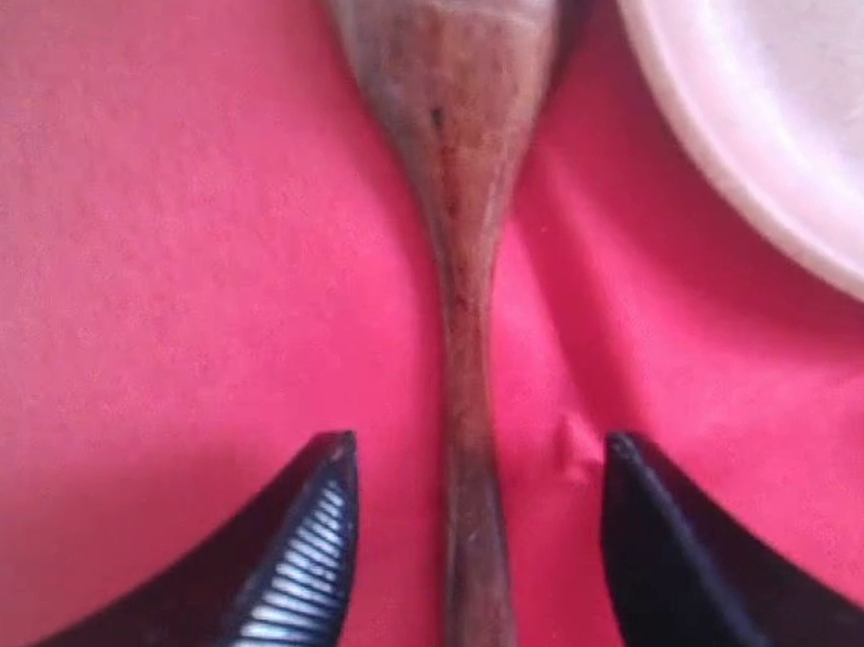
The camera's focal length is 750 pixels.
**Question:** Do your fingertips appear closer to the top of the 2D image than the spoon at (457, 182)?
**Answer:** No.

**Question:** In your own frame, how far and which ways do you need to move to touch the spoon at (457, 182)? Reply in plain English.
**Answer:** Roughly 0.5 cm to the left, 4.6 cm up and 1.5 cm forward.

